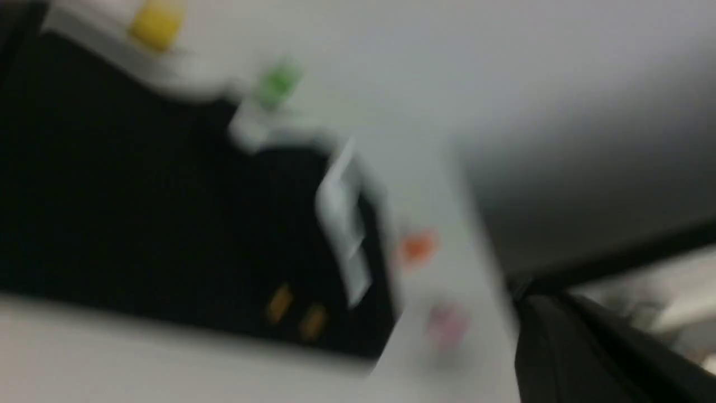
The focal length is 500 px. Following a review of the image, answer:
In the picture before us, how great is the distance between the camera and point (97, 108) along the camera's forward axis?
0.38 meters

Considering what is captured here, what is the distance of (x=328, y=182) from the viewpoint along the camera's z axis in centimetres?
56.5

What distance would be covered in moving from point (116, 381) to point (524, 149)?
0.84 metres

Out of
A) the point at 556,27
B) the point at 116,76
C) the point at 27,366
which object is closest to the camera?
the point at 27,366

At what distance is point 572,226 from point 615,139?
305 millimetres

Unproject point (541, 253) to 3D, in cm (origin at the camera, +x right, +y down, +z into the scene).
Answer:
(46.4, 11.7, 130.0)

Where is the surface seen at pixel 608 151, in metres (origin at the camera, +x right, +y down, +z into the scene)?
(0.486, -0.111, 0.996)

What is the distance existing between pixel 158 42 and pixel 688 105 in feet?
2.93

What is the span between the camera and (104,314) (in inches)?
12.75

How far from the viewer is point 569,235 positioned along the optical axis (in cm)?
123.9

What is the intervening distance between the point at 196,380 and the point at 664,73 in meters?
0.86

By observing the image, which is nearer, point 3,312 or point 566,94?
point 3,312

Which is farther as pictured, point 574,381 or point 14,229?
point 14,229

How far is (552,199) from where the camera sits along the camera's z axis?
1.13 meters

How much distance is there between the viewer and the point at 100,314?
1.056ft

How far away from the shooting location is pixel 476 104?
870mm

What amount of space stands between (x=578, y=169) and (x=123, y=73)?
2.934 ft

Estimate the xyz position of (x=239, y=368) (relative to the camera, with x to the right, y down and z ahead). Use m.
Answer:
(-0.092, 0.123, 0.386)

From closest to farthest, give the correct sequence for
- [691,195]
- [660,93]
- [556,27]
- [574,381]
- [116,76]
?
[574,381], [116,76], [556,27], [660,93], [691,195]

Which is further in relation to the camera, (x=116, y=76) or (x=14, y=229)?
(x=116, y=76)

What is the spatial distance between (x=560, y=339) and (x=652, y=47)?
2.840 ft

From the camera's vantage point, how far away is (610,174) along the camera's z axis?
3.456 ft

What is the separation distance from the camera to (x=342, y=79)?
69.7 cm
